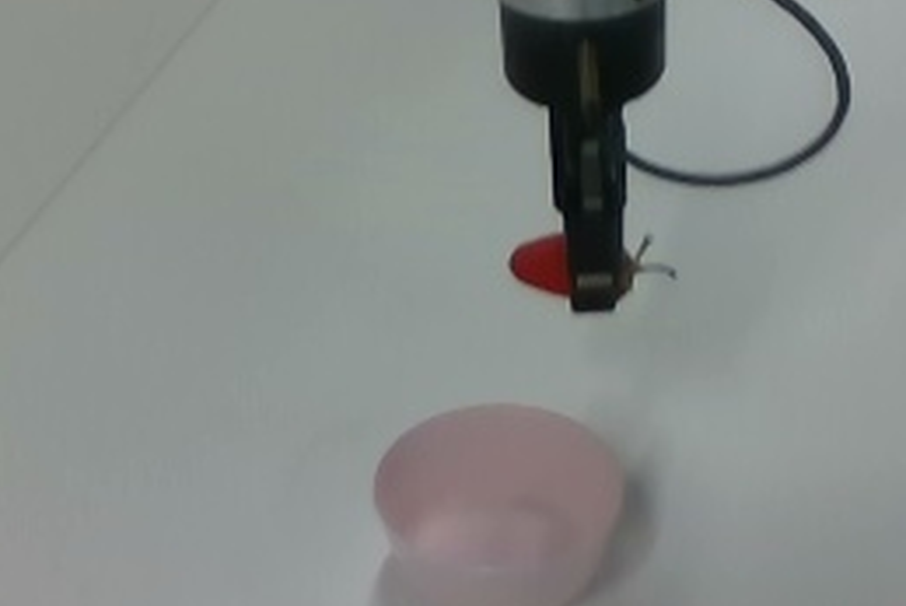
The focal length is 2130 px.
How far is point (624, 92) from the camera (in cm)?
93.9
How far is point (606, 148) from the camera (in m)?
0.952
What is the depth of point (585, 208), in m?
0.940
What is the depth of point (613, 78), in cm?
93.1
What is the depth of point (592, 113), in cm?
94.2
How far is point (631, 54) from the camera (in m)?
0.927
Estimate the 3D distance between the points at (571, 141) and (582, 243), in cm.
4.6
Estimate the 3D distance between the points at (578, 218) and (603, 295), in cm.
8.2
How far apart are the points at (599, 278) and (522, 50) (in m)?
0.131
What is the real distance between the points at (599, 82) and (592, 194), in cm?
5.0
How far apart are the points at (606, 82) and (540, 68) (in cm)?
3.0
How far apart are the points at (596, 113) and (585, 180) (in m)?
0.030
